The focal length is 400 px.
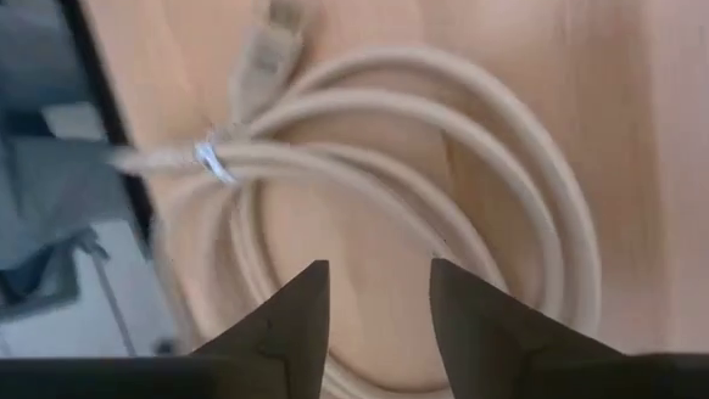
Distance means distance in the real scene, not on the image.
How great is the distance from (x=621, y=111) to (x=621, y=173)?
1.6 cm

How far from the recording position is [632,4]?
0.306 ft

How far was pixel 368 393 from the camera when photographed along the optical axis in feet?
0.499

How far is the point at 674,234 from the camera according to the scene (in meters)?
0.101

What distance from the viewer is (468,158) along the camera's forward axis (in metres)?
0.118

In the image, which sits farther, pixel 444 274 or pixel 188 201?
pixel 188 201

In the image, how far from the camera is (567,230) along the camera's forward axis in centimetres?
11.0

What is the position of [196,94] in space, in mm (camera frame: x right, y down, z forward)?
(-66, -44, 164)

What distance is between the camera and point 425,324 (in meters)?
0.139

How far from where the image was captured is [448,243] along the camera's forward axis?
0.123 m

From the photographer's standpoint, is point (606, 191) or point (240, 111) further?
point (240, 111)

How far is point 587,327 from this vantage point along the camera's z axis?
11.0 cm

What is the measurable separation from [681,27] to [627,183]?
37mm

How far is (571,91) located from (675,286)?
0.057 metres

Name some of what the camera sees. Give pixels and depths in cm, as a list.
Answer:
- coil (522, 184): 10.6 cm

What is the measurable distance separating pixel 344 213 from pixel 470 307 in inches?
2.79

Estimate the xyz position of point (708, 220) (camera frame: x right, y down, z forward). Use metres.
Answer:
(0.086, 0.005, 0.097)

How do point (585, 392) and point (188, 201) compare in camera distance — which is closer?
point (585, 392)
